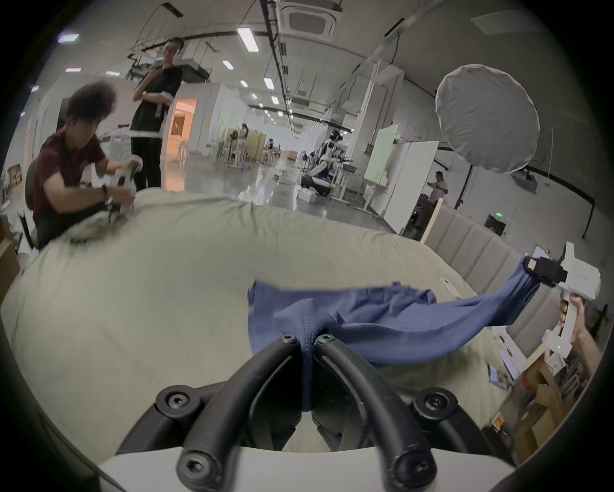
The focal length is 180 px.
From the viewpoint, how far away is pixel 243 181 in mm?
3584

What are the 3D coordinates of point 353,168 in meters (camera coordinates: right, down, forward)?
(1.068, -1.803, 3.858)

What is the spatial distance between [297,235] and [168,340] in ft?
1.925

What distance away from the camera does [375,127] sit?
4.920 metres

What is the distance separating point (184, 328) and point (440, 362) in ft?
1.798

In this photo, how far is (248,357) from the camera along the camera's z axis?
0.859ft

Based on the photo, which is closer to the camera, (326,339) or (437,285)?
(326,339)

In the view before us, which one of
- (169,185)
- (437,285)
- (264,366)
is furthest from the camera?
(169,185)

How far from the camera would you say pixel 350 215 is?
3321 millimetres

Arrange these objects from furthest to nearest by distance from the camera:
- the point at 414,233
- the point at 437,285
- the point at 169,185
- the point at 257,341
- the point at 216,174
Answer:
the point at 414,233 > the point at 216,174 > the point at 169,185 > the point at 437,285 > the point at 257,341

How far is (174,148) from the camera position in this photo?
4899 millimetres

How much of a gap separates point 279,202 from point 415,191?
7.356 feet

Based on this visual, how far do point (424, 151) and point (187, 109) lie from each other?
7.520 metres

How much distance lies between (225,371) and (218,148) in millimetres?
6872

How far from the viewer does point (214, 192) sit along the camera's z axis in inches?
100.10

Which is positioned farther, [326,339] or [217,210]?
[217,210]

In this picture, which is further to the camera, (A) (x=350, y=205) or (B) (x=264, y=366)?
(A) (x=350, y=205)

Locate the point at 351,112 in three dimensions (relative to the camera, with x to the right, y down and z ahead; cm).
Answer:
(174.1, -526.6, 578.7)

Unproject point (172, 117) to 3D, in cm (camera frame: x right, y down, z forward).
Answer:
(-497.6, -476.5, 432.6)

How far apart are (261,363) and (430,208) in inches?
192.11

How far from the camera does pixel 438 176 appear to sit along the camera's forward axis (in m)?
3.682

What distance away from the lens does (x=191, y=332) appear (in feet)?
0.860

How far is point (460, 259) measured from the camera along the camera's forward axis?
2.870 feet
